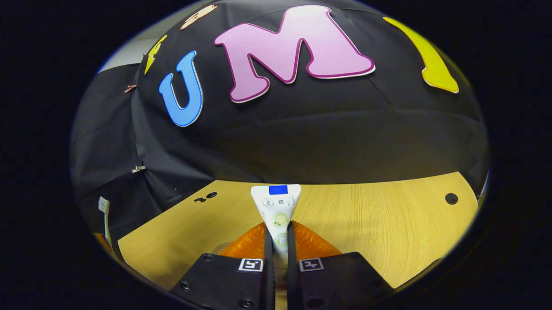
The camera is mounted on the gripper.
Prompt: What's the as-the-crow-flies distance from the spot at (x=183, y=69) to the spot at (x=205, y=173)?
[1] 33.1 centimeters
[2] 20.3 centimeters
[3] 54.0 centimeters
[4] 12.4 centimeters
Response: [3] 54.0 centimeters

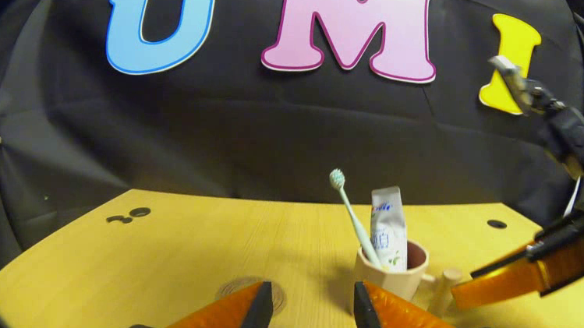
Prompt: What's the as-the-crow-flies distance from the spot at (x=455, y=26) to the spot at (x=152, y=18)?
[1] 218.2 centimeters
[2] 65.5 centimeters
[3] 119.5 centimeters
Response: [2] 65.5 centimeters

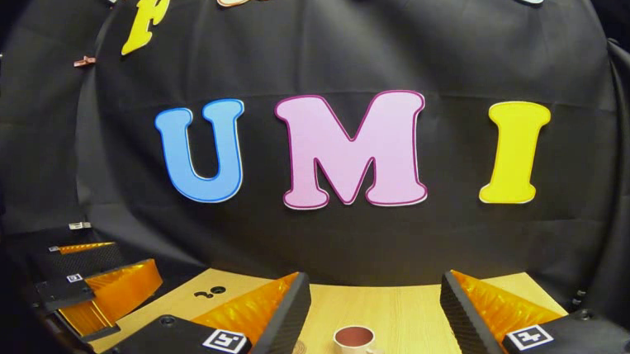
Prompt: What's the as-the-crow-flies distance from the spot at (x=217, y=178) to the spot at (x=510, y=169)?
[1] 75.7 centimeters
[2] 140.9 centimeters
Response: [1] 75.7 centimeters

